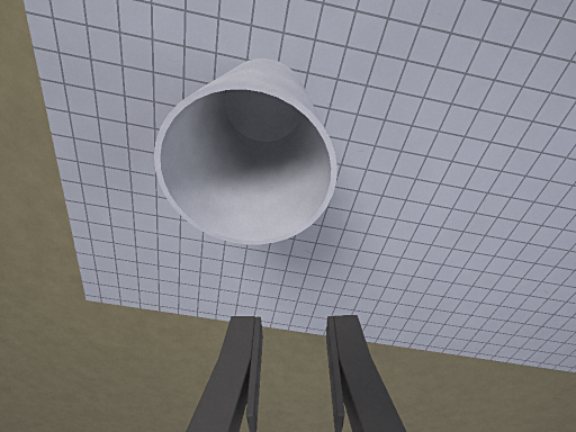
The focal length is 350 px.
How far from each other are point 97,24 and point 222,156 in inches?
4.78

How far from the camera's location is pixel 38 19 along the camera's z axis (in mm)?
238

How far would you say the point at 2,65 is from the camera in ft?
3.00

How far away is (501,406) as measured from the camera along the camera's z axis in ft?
6.06

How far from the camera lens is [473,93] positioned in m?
0.26

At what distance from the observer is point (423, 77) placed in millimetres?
253

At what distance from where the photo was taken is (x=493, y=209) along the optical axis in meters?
0.32

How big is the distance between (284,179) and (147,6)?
0.14m

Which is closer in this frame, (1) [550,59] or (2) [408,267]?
(1) [550,59]

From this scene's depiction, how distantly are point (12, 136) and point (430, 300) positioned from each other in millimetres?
1194

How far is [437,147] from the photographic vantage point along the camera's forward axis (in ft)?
0.93

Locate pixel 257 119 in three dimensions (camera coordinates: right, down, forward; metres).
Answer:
(-0.024, -0.073, 0.271)

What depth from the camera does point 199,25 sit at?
0.779 feet

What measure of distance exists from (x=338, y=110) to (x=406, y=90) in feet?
0.17

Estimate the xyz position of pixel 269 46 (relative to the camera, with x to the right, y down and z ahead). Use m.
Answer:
(-0.013, -0.116, 0.244)

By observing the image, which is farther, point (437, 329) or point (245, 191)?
point (437, 329)

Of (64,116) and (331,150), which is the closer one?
(331,150)
